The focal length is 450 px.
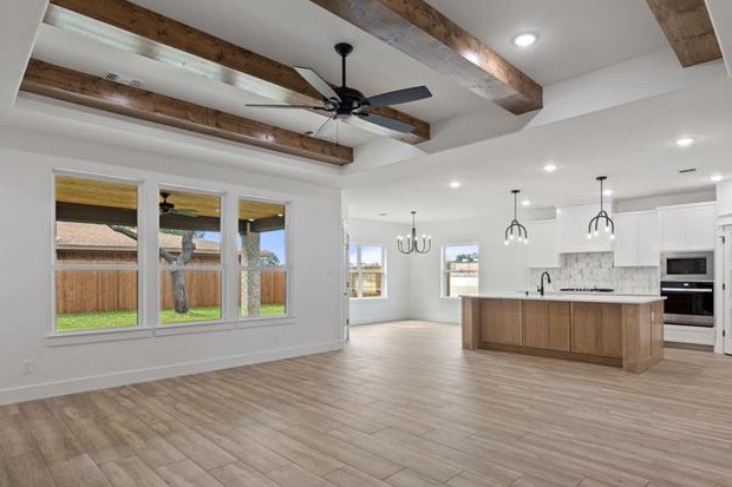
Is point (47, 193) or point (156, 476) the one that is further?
point (47, 193)

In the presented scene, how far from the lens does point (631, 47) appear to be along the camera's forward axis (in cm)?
352

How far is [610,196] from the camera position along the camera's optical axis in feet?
26.4

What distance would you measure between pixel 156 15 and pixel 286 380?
377 centimetres

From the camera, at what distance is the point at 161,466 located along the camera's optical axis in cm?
289

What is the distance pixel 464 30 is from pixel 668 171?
14.9ft

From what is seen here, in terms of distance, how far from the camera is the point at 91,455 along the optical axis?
3.12 m

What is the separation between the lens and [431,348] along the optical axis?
24.2 feet

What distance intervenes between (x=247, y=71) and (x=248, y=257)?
3424 mm

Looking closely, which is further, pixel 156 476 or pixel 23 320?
pixel 23 320

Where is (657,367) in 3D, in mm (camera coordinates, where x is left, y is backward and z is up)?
(-3862, -5554, -1645)

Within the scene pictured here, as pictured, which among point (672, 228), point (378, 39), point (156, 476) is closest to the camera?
point (156, 476)

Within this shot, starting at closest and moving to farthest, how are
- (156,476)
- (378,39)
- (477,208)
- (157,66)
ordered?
1. (156,476)
2. (378,39)
3. (157,66)
4. (477,208)

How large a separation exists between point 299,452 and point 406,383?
209 cm

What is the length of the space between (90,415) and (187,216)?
282 centimetres

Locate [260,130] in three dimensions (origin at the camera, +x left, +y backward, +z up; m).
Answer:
(1.22, -5.49, 1.32)

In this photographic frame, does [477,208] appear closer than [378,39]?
No

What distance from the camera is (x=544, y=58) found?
12.2 feet

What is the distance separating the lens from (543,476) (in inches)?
100.0

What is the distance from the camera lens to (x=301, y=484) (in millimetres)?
2571

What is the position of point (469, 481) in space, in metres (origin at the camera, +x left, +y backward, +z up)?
(-0.62, -2.51, -1.42)

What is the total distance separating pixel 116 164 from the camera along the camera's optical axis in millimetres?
5422

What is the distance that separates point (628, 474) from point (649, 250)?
6197 millimetres
